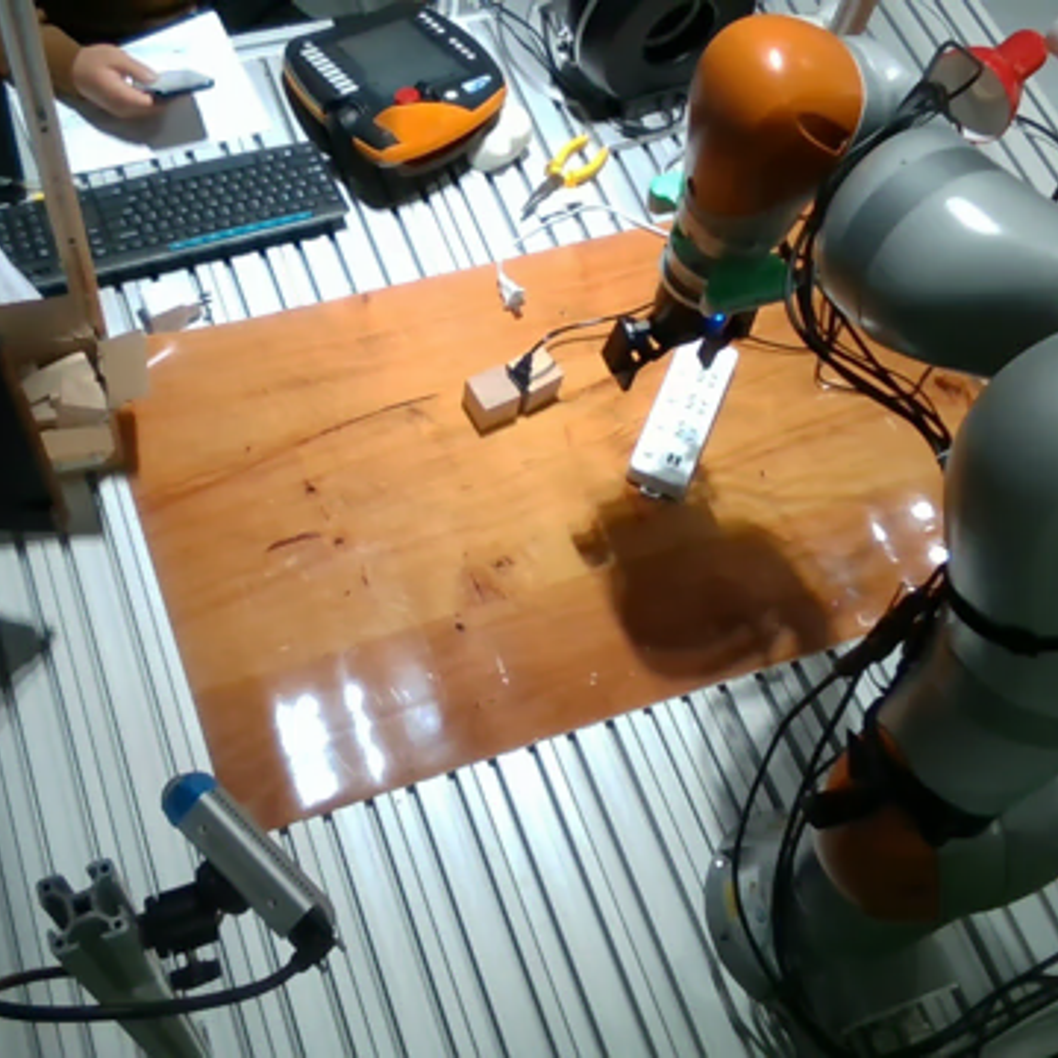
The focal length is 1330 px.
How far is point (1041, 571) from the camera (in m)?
0.74
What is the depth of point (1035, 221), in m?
0.82
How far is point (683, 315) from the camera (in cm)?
120.5
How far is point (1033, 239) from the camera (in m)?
0.81
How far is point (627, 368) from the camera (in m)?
1.29
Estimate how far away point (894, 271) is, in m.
0.84
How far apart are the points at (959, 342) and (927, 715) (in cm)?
25.3
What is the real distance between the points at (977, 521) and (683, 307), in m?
0.50
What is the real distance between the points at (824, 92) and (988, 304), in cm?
22.5
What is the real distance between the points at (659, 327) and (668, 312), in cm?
2.5
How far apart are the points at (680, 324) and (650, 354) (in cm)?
5.8
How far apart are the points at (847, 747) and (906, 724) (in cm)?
6.3
